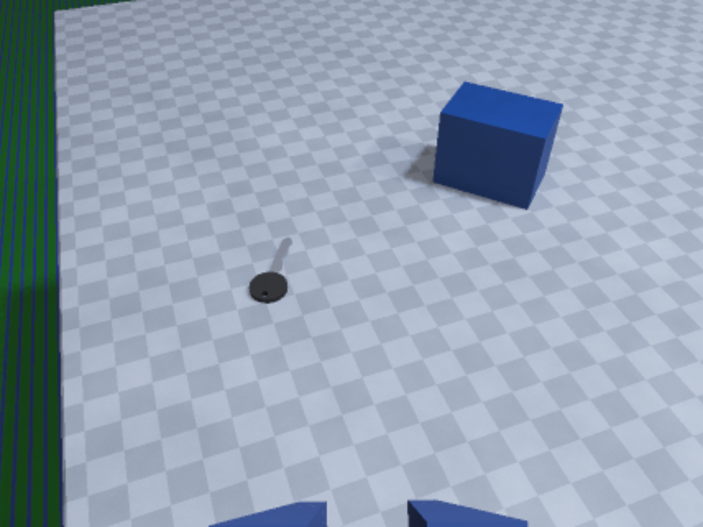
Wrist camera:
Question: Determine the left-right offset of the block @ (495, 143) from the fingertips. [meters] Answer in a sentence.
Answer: The TCP must translate sideways to align with the block @ (495, 143), by 0.089 meters to the right.

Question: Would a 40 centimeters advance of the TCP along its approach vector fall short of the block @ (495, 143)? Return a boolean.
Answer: false

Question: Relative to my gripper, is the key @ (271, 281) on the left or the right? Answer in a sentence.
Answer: Aligning the TCP with the key @ (271, 281) requires a shift to the left.

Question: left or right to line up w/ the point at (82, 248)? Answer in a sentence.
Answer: Horizontally, the point at (82, 248) is offset from the gripper to the left.

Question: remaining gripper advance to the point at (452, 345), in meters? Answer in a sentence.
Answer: Moving straight along its axis, the tool tip reaches the level of the point at (452, 345) after 0.199 meters.

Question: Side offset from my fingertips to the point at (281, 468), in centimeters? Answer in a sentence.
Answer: The horizontal offset in the image from the tool tip to the point at (281, 468) is 4.0 centimeters to the left.

